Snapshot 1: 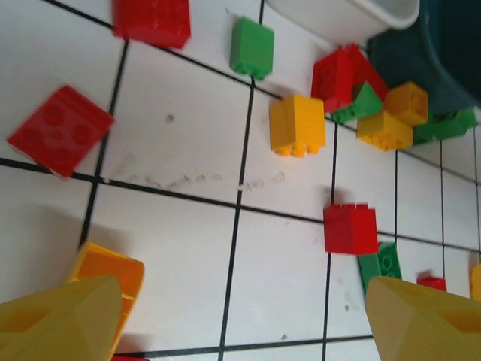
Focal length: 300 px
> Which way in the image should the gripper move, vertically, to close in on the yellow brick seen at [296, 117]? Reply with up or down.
Up
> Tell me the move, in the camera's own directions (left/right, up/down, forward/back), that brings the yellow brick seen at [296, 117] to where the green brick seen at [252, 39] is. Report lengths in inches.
Left: 1.3 inches, up: 2.5 inches, forward: 0.3 inches
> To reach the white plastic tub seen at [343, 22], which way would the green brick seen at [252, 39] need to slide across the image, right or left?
Right
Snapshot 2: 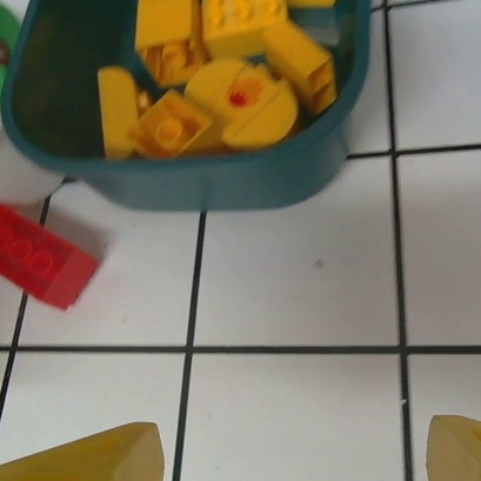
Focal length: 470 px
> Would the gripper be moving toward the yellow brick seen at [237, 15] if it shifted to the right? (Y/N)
N
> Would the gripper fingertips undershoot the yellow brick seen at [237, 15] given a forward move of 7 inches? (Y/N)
Y
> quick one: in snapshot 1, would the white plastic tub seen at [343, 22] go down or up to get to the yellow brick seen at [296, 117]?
Down
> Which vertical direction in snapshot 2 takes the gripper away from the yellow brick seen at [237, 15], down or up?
Down
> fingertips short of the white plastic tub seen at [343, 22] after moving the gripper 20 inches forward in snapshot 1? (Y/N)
N
